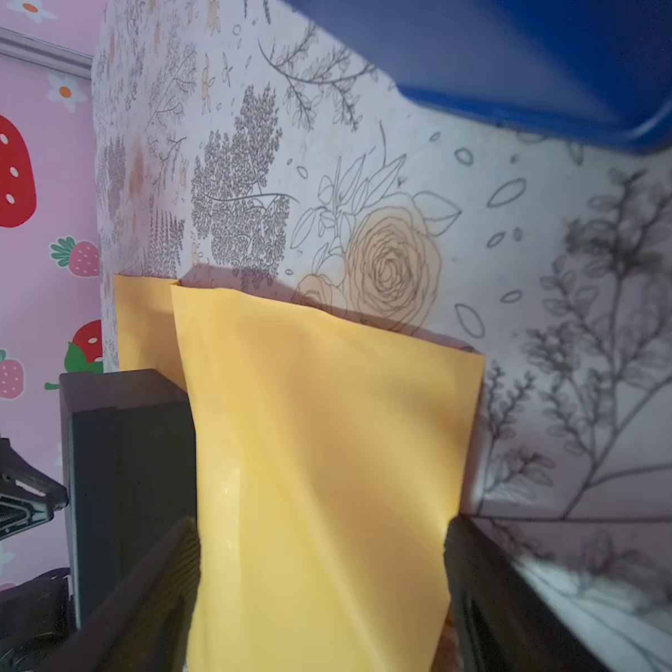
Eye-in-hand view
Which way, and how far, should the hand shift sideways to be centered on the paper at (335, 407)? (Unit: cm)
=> 0.3 cm to the right
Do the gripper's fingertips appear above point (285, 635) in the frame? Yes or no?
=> Yes
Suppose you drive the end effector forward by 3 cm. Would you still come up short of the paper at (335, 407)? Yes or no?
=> Yes
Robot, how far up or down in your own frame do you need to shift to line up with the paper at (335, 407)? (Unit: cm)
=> 0.5 cm up
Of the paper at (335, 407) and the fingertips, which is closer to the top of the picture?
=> The paper at (335, 407)
